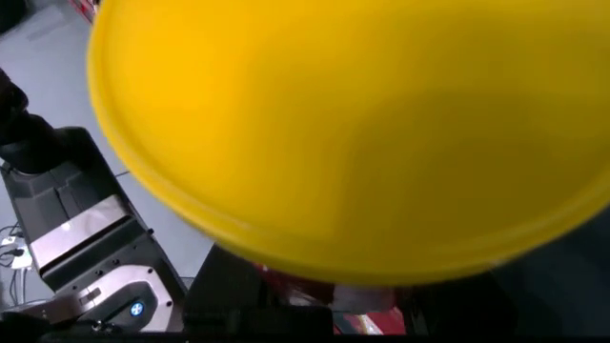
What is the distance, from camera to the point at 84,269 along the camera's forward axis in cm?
46.0

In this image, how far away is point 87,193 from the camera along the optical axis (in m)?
0.503

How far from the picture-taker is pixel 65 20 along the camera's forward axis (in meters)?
2.099

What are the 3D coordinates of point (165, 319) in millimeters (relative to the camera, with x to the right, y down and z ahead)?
(-181, 198, 417)

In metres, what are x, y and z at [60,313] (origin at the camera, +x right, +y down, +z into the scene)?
(-0.320, 0.189, 0.417)

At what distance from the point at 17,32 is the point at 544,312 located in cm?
301.1

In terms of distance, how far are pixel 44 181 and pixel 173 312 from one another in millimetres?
317

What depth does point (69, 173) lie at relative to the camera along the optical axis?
0.521 meters

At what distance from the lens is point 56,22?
2110 mm

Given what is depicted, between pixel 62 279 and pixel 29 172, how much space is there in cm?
19.3

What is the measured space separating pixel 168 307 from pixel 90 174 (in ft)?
0.875

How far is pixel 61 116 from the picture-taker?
168.2 centimetres

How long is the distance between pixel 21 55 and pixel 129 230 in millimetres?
2288

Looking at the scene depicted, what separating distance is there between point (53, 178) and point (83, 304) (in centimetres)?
22.1

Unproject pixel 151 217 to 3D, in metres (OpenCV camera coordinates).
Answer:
(-0.651, 0.198, 1.356)

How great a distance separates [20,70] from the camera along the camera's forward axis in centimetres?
191.5

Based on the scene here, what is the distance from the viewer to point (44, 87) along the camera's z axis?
71.45 inches

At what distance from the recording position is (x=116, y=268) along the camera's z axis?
462 millimetres
